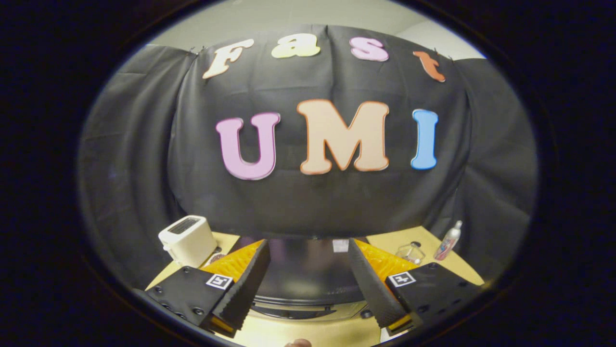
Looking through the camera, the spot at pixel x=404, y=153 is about 57 cm away.
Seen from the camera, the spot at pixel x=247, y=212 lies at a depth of 67 cm.
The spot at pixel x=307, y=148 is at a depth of 59 cm.
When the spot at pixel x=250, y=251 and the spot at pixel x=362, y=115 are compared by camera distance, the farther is the spot at pixel x=362, y=115.
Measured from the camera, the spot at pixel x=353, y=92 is 52 cm away.
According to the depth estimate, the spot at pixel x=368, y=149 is 57 cm from the camera.
